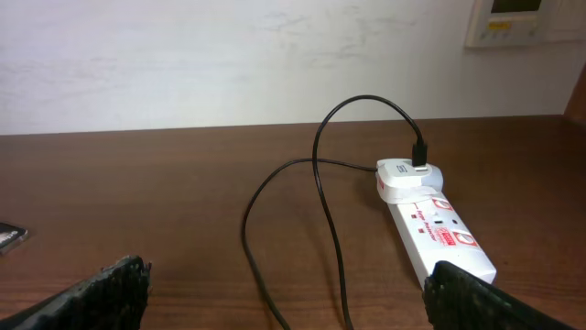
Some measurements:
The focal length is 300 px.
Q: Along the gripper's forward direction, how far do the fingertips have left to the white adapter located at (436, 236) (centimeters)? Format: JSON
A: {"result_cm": 16.8}
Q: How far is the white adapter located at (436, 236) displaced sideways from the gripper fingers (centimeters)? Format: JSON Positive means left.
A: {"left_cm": -14.4}
